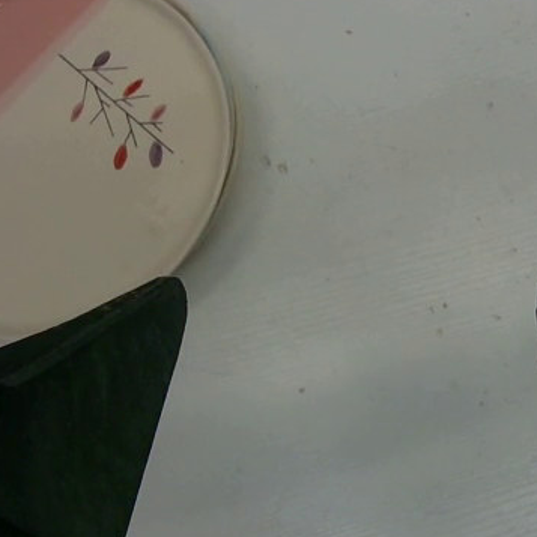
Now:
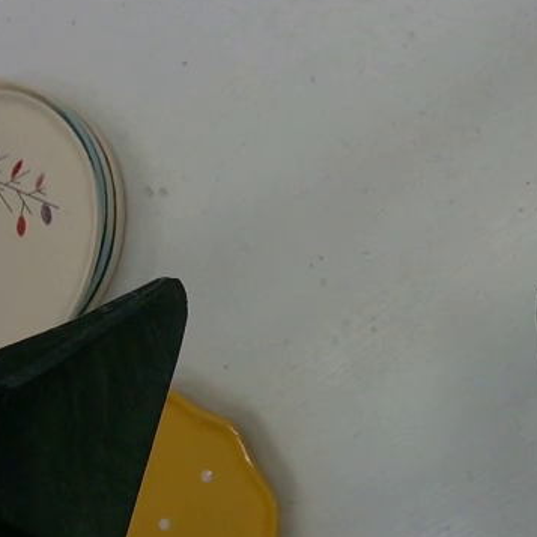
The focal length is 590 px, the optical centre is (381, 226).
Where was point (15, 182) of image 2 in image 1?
[127, 103]
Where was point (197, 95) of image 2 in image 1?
[355, 74]
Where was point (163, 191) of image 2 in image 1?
[284, 168]
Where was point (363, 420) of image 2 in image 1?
[443, 497]
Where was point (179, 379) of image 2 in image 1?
[245, 387]
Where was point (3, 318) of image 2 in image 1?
[65, 255]
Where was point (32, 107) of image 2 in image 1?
[171, 22]
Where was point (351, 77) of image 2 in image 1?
[533, 119]
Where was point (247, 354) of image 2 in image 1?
[333, 384]
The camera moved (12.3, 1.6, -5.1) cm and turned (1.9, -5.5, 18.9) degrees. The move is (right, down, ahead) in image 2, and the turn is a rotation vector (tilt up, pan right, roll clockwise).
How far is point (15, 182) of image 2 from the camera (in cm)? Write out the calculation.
Same point in image 1: (127, 103)
Lens distortion: small
With the camera's turn undone = (127, 103) rotated by (-1.9, 5.5, -18.9) degrees = (170, 203)
Parallax in x = 170 − 15 = 155 px
Pixels from centre = 170 − 381 = -211 px
Depth = (focal length × move right − pixels from centre × move ahead) ÷ parallax = (590 × 12.3 − (-211) × (-5.1)) ÷ 155 = (7257 − 1076.1) ÷ 155 = 6180.9 ÷ 155 = 39.9 cm
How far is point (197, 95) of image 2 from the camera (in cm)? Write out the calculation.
Same point in image 1: (355, 74)
Lens distortion: small
With the camera's turn undone = (355, 74) rotated by (-1.9, 5.5, -18.9) degrees = (366, 102)
Parallax in x = 366 − 197 = 169 px
Pixels from centre = 366 − 381 = -15 px
Depth = (focal length × move right − pixels from centre × move ahead) ÷ parallax = (590 × 12.3 − (-15) × (-5.1)) ÷ 169 = (7257 − 76.5) ÷ 169 = 7180.5 ÷ 169 = 42.5 cm
